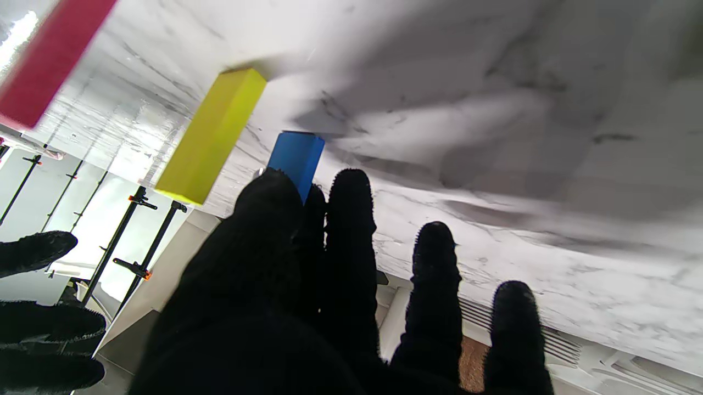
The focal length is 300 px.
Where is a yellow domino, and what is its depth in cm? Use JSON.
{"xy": [221, 118], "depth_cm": 8.5}
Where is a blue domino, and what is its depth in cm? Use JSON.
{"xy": [299, 146], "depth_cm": 11.5}
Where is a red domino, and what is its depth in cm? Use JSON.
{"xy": [64, 34], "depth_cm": 5.7}
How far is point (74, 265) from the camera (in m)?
3.77
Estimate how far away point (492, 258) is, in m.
0.20
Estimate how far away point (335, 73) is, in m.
0.08
